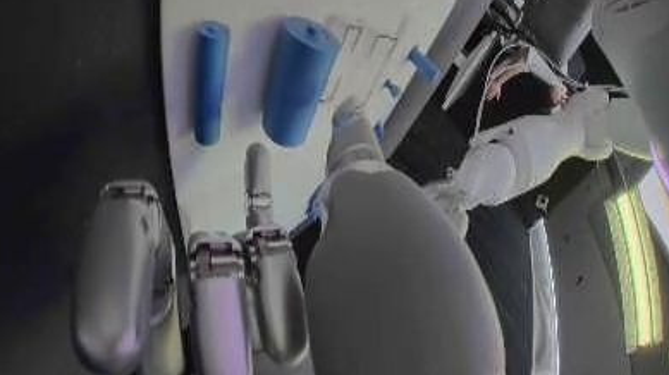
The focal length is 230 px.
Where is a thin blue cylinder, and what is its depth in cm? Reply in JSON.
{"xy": [208, 81], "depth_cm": 8.5}
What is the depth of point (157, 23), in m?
0.070
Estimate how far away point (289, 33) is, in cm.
10.3
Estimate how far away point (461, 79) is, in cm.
143.9
